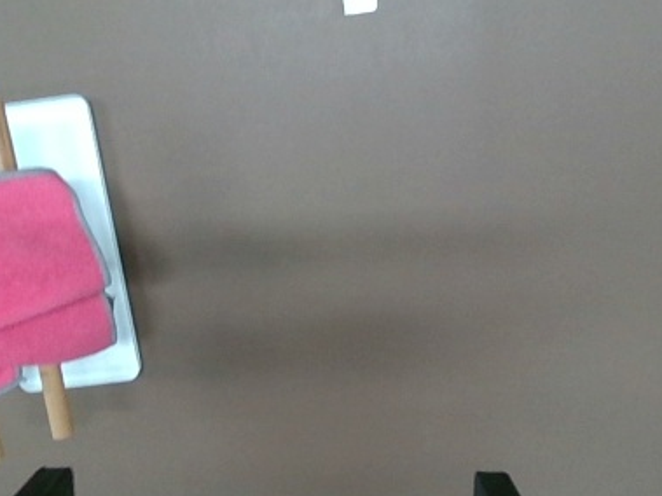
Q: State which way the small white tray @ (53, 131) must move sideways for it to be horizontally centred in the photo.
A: right
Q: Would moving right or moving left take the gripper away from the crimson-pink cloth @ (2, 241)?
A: right
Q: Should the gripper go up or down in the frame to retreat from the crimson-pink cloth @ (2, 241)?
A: down
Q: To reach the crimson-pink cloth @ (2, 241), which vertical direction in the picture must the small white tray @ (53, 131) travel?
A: down
